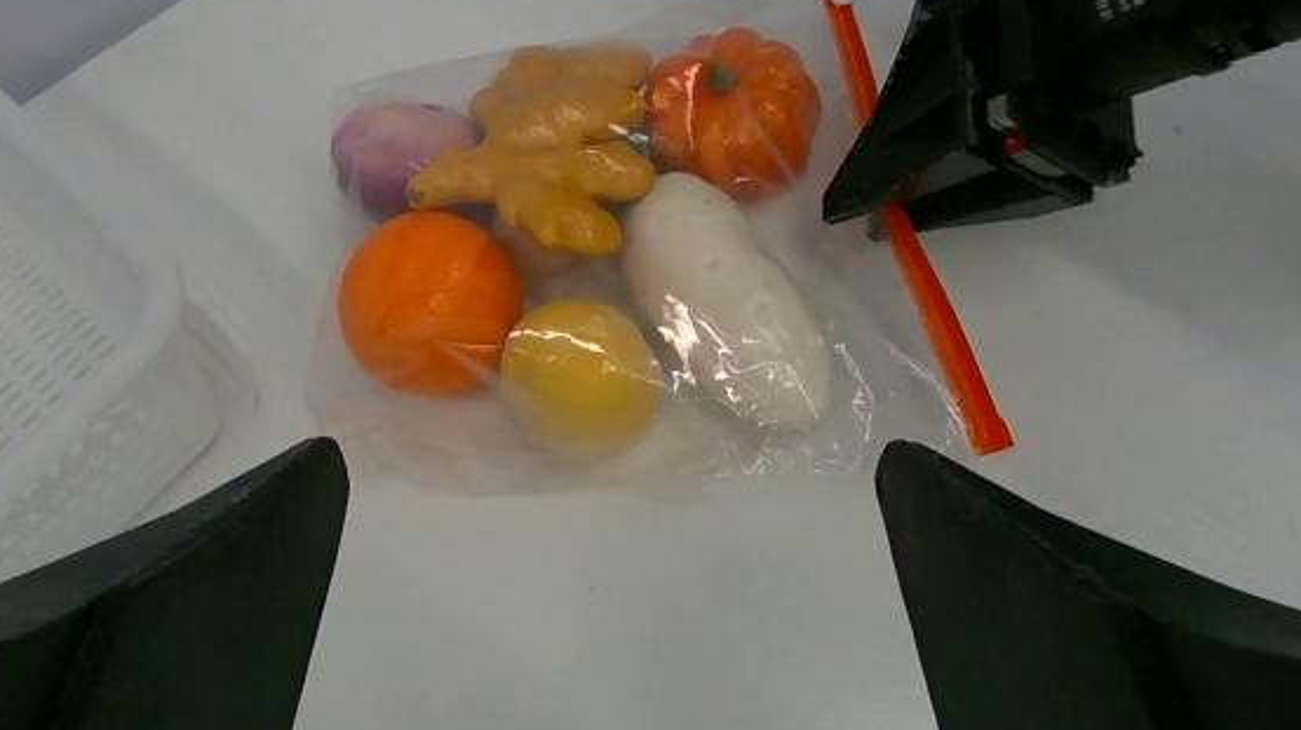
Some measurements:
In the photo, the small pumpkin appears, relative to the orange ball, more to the right.
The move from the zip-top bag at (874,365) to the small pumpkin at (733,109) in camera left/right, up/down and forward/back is 5.7 cm to the left, 11.2 cm up and 1.9 cm forward.
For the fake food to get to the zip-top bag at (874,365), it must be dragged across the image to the right.
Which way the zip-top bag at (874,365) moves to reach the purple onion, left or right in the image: left.
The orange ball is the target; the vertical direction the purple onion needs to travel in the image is down.
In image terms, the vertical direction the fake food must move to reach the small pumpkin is up.
